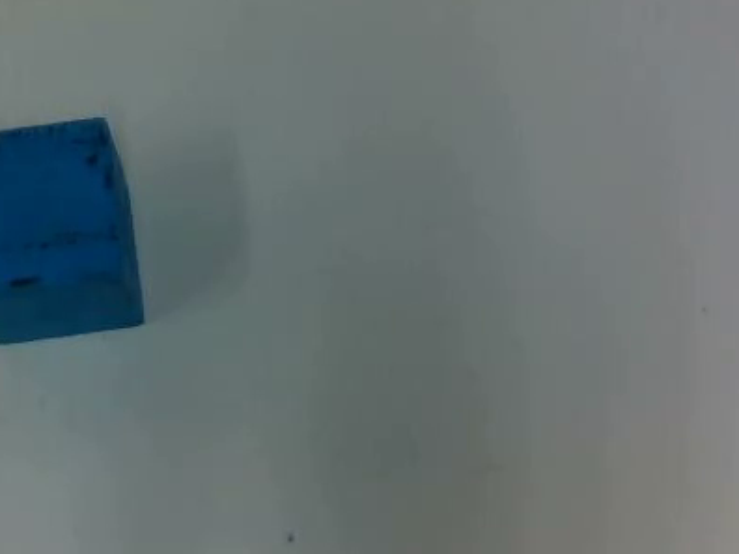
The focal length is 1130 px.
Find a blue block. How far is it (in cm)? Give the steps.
Position in the image: (36, 196)
Edges: (25, 129), (52, 336)
Span in the image = sqrt((52 - 25)^2 + (336 - 129)^2) = 209 px
Real span: about 6.4 cm
Depth = focal length * real span / span in the image = 1130 * 6.4 / 209 = 34.6 cm
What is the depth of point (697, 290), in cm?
36.2
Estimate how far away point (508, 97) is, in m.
0.381
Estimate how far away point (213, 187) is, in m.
0.376
